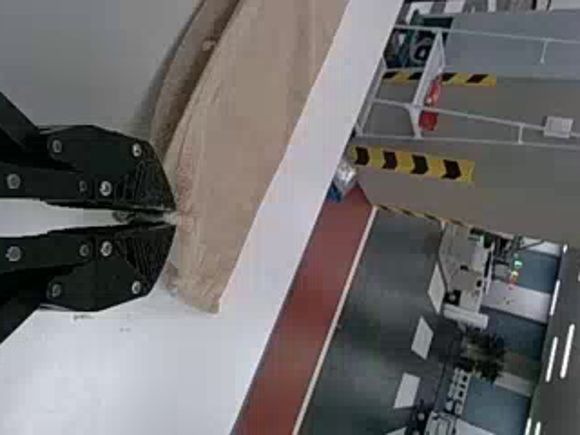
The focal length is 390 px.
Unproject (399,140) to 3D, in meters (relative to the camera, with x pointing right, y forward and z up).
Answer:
(0.675, 2.389, 0.474)

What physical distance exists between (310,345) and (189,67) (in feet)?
9.264

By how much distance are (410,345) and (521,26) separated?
4.986 m

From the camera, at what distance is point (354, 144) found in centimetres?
255.9

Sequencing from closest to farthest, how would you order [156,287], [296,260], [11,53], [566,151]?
[11,53] < [156,287] < [296,260] < [566,151]

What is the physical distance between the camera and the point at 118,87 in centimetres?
34.1

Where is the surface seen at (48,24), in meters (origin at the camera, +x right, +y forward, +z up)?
(-0.175, 0.290, 0.140)

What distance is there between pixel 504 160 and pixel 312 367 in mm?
2052

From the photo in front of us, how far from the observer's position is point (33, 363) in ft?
1.040

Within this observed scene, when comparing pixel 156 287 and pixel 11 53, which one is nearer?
pixel 11 53

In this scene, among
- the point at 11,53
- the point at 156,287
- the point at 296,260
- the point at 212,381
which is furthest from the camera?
the point at 296,260

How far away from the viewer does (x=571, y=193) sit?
193.7cm

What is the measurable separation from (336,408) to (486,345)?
12008mm

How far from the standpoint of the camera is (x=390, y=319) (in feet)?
15.609

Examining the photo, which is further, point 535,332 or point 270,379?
point 535,332

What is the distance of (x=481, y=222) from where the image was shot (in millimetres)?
2652

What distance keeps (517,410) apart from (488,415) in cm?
93.1

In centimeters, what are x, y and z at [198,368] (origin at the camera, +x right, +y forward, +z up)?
(-11.1, 48.3, -18.4)

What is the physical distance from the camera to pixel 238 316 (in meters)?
0.532

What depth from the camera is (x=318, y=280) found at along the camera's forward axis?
2.839 m

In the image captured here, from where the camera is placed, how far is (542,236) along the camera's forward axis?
2.497m

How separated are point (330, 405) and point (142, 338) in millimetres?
3639

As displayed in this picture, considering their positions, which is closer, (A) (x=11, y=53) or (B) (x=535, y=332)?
(A) (x=11, y=53)
